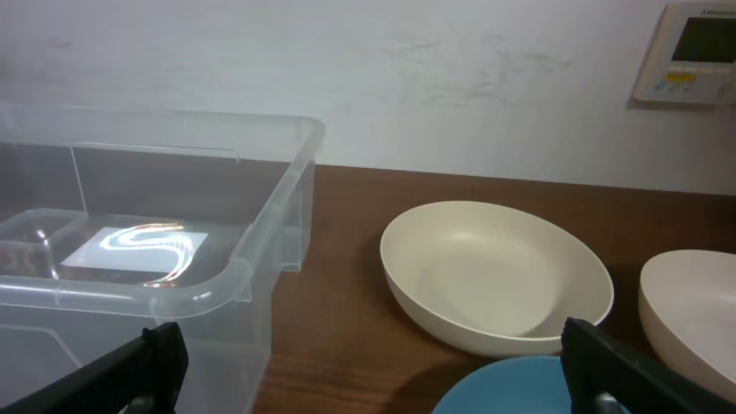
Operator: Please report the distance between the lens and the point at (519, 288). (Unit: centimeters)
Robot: Around 37.2 cm.
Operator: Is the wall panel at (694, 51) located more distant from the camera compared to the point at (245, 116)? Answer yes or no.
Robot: Yes.
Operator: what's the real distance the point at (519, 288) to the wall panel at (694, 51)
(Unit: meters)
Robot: Around 0.440 m.
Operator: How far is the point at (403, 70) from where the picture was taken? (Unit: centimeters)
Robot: Around 55.4 cm.
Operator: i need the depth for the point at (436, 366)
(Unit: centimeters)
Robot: Around 29.1 cm.
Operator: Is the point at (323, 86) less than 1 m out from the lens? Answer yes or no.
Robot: Yes.
